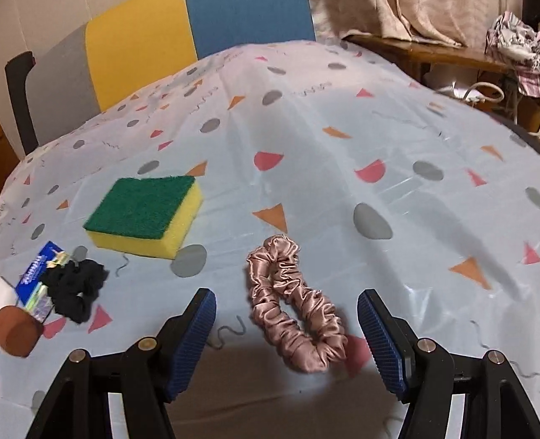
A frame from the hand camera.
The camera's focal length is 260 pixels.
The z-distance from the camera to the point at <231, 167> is 0.257m.
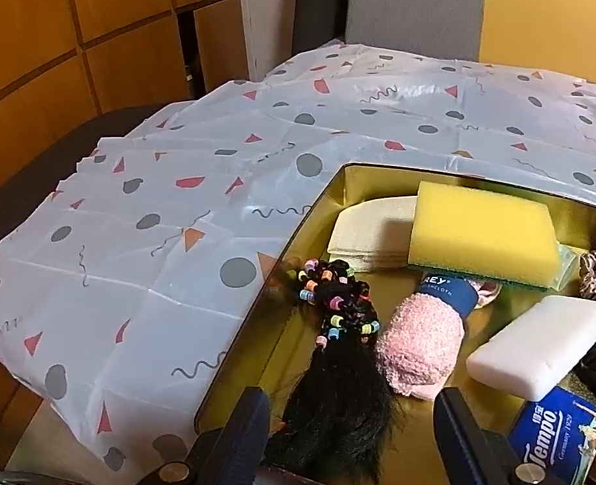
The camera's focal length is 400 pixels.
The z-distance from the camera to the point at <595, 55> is 0.741m.
